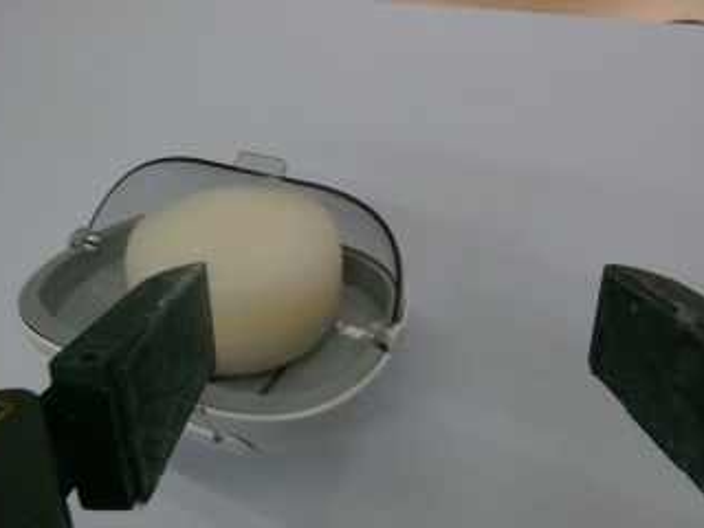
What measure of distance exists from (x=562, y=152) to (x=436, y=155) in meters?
0.06

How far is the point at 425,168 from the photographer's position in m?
0.23

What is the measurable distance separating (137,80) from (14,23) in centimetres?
16.7

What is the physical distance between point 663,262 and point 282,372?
0.15 meters

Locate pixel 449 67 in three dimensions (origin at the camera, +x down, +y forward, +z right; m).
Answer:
(-0.108, 0.259, 0.054)

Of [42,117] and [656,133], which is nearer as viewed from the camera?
[656,133]

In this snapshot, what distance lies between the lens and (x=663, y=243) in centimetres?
18.6

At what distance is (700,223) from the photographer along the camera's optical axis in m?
0.19

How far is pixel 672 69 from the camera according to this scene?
8.98 inches

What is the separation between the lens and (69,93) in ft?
1.05

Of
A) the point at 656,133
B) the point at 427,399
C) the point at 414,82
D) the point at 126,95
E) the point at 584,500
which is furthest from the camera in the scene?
the point at 126,95

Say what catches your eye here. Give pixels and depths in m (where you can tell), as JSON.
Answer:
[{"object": "soap case", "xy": [322, 388]}, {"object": "cream round soap bar", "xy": [234, 289]}, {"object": "open grey oval dish", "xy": [64, 298], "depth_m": 0.172}]

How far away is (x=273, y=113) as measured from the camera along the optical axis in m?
0.27

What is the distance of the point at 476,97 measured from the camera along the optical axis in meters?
0.24

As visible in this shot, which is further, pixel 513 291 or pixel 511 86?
pixel 511 86

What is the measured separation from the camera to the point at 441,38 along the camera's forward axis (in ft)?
0.90

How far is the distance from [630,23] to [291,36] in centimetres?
19.5

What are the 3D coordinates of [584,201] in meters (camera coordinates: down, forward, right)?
(-0.027, 0.202, 0.100)
